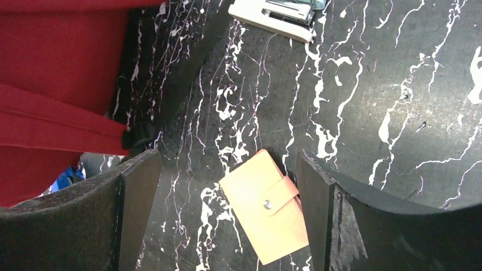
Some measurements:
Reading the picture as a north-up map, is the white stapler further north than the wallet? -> Yes.
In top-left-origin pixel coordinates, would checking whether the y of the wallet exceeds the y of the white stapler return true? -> Yes.
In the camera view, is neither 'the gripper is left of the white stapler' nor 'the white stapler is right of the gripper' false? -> Yes.
